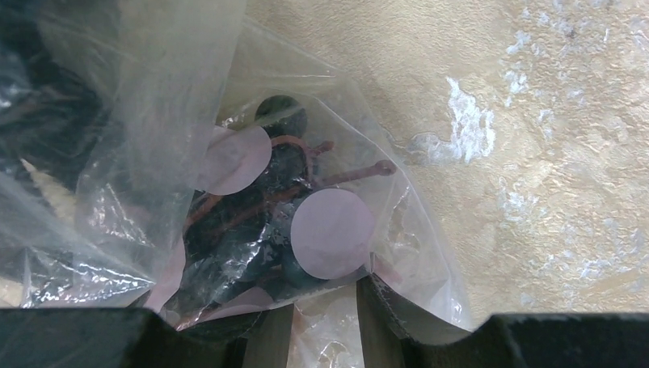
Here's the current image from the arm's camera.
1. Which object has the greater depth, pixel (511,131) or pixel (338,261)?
pixel (511,131)
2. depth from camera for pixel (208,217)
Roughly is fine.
around 11 cm
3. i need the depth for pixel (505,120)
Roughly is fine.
around 13 cm
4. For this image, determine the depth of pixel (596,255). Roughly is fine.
around 14 cm
